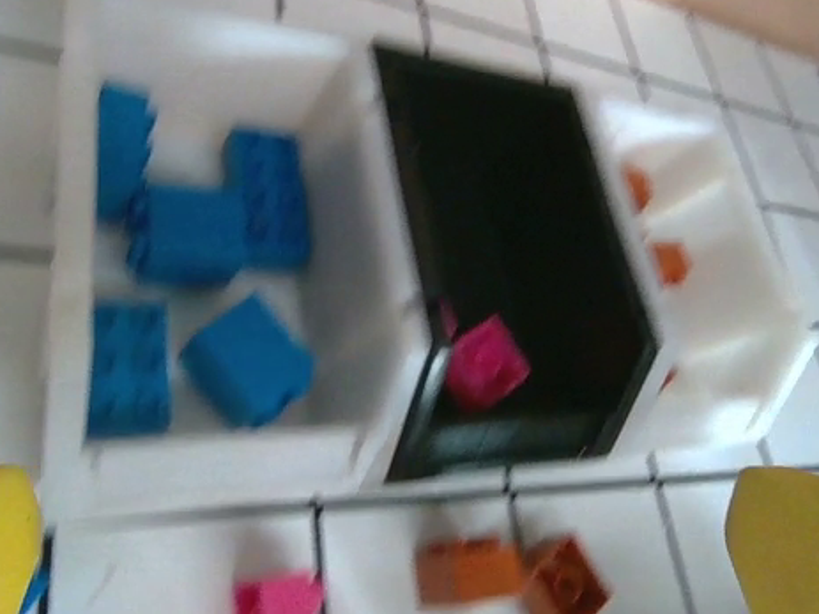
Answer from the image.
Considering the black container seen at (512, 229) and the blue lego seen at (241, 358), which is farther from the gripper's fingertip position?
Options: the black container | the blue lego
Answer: the black container
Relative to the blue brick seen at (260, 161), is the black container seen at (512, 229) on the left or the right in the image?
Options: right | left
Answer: right
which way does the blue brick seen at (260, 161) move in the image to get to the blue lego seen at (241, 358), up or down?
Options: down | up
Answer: down
